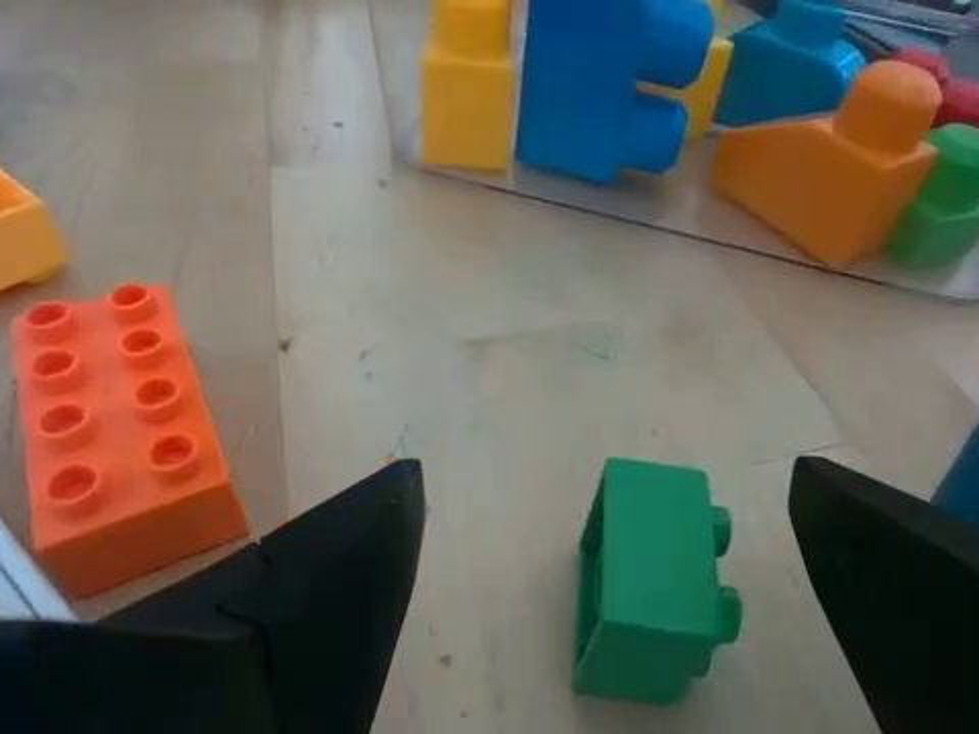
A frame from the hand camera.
Which sideways error, right or left from the camera's view, does the orange brick near (113, 441) have when the gripper is the reference? -> left
Which way, left or right, would I slide the gripper in a photo edit to move it toward the orange brick near (113, 441)? -> left
